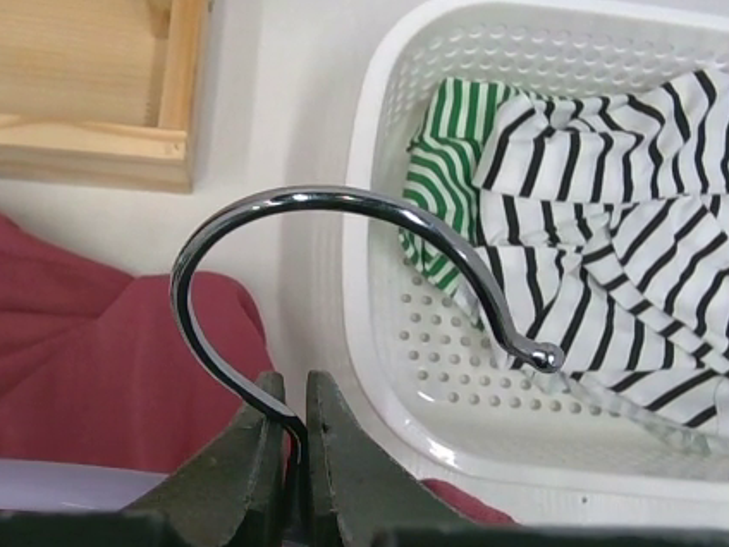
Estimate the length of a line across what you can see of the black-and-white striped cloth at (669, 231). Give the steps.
Real span ≈ 18.8 cm
Edges: (669, 81), (669, 425)
Apparent span = 425 − 81 = 344 px
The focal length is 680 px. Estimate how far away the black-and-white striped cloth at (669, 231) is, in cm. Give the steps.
Distance = focal length × real span ÷ apparent span = 680 × 18.8 ÷ 344 = 37.2 cm
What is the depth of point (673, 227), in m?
0.37
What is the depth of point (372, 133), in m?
0.31
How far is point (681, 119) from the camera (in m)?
0.36
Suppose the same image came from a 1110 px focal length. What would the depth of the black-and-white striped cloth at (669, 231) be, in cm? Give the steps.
Distance = focal length × real span ÷ apparent span = 1110 × 18.8 ÷ 344 = 60.7 cm
